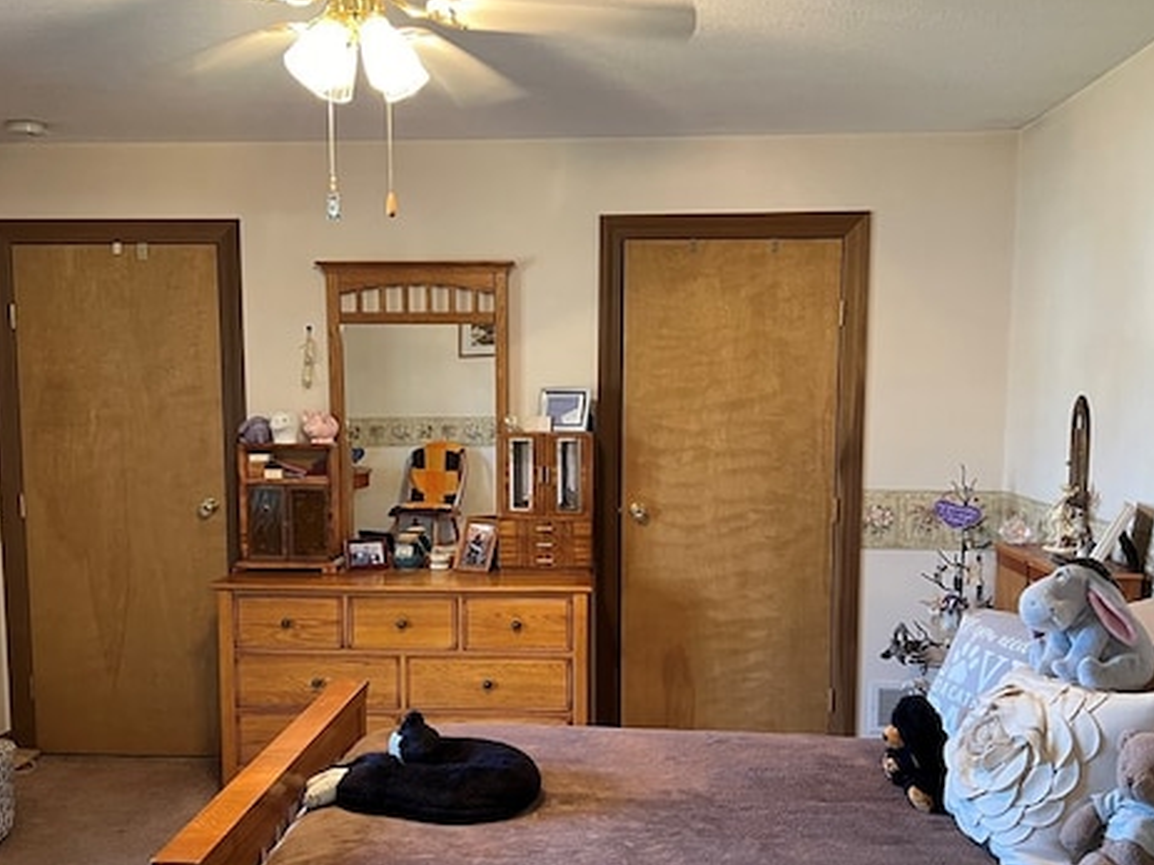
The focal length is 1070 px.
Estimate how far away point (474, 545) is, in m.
3.97
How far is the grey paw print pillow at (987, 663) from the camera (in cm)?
228.7
